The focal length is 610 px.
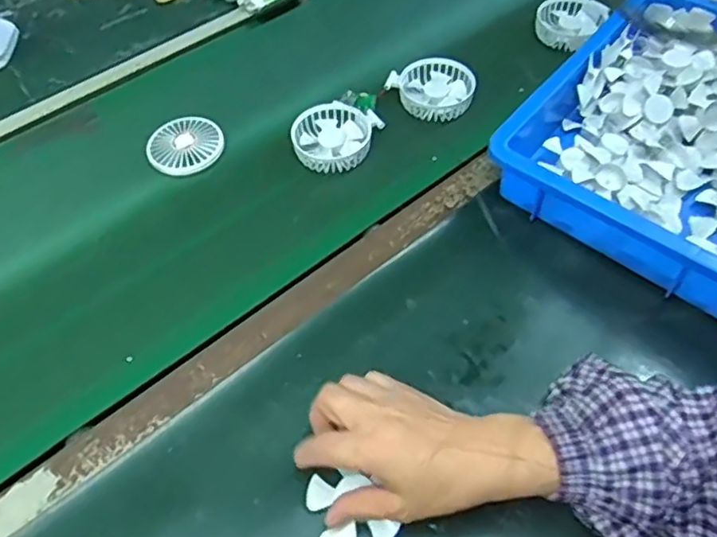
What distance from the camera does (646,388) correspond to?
1.430 ft

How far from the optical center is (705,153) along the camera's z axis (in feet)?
2.13

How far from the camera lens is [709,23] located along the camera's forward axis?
2.294ft

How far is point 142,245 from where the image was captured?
2.276ft

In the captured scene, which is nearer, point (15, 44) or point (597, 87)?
point (597, 87)

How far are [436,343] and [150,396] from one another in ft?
0.83

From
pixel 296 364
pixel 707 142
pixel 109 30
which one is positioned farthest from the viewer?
pixel 109 30

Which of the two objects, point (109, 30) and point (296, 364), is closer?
point (296, 364)

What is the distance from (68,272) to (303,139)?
299 millimetres

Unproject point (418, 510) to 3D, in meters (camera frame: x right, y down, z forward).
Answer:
(0.039, 0.158, 0.429)

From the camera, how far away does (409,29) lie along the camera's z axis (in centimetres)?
104.7

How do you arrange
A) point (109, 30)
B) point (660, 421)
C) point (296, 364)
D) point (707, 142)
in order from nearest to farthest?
point (660, 421) → point (296, 364) → point (707, 142) → point (109, 30)

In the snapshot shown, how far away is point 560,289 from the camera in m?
0.61

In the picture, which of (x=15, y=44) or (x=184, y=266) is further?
(x=15, y=44)

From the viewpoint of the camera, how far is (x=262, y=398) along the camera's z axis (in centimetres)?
52.6

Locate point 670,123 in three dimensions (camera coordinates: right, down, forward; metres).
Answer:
(0.337, -0.159, 0.659)

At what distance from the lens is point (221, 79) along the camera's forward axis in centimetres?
85.9

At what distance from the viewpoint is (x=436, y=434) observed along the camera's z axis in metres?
0.43

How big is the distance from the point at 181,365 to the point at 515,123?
43.3 cm

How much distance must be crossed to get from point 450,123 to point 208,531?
0.51m

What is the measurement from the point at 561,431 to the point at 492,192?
0.969 ft

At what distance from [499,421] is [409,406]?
63 mm

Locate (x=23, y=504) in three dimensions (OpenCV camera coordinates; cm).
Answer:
(-26.2, 18.2, 49.8)
